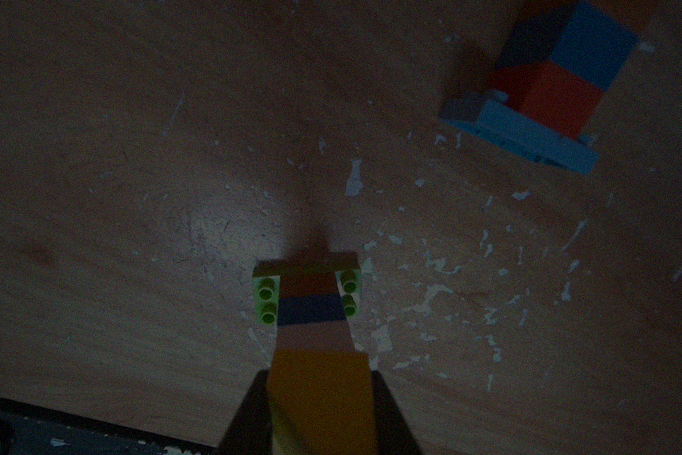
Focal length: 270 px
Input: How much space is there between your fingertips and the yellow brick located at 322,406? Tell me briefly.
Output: From the end effector fingertips to the yellow brick located at 322,406 it is 0.9 inches.
